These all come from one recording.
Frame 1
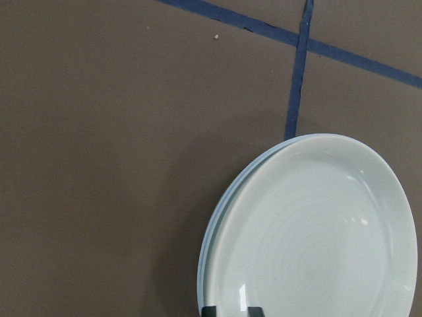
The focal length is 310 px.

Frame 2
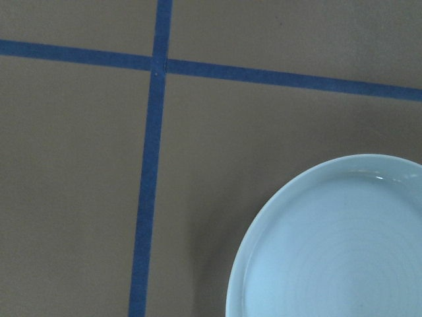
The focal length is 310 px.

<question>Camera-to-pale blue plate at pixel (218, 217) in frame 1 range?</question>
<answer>Looks like 19.6 centimetres.</answer>
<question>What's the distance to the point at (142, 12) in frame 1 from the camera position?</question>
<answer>It's 18.9 centimetres away.</answer>
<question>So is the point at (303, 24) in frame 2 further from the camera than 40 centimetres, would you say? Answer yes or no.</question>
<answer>No</answer>
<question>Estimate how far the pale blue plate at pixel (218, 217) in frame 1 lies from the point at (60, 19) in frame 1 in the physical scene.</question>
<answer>The distance is about 14.7 centimetres.</answer>
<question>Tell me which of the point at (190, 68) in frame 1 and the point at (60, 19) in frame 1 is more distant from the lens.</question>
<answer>the point at (190, 68) in frame 1</answer>
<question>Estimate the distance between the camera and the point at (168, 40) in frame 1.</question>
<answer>It's about 19.6 centimetres away.</answer>
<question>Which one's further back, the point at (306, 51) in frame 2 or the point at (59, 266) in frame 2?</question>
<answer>The point at (306, 51) in frame 2 is farther.</answer>
